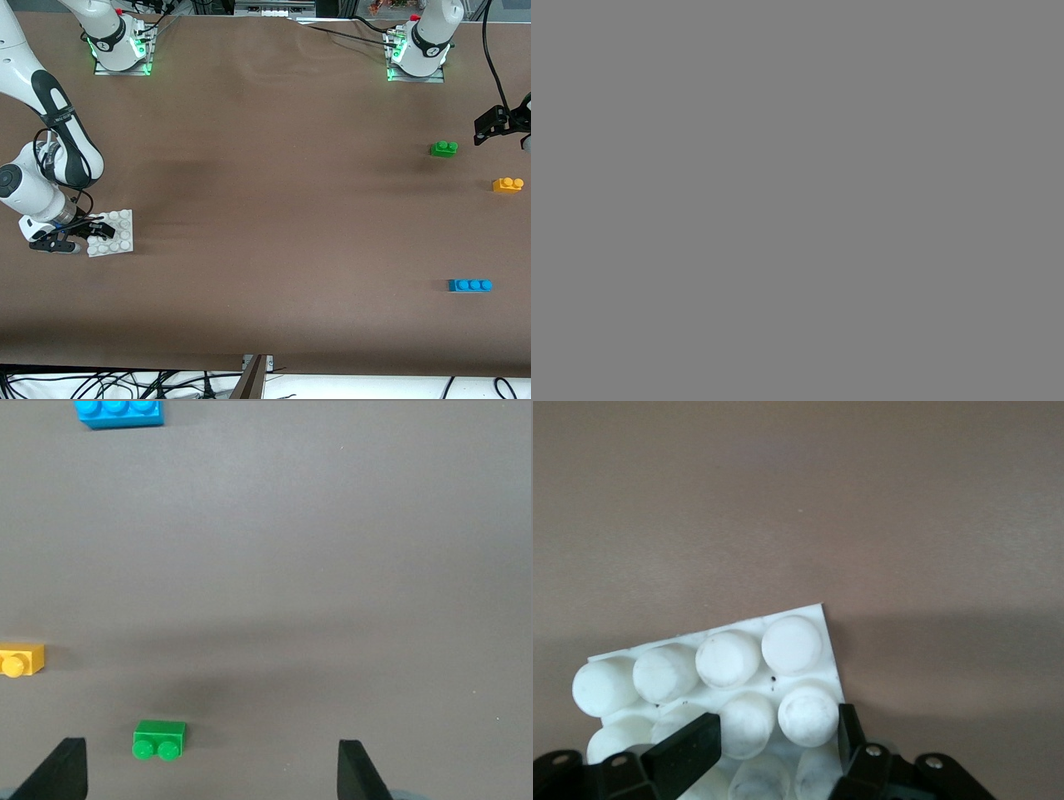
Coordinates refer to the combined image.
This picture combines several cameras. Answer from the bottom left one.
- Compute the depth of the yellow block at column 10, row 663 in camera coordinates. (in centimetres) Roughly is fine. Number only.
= 51
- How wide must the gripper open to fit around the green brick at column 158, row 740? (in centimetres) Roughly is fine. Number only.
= 6
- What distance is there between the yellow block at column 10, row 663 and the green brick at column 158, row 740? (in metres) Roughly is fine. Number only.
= 0.20
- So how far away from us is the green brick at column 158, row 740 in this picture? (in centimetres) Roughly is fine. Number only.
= 54
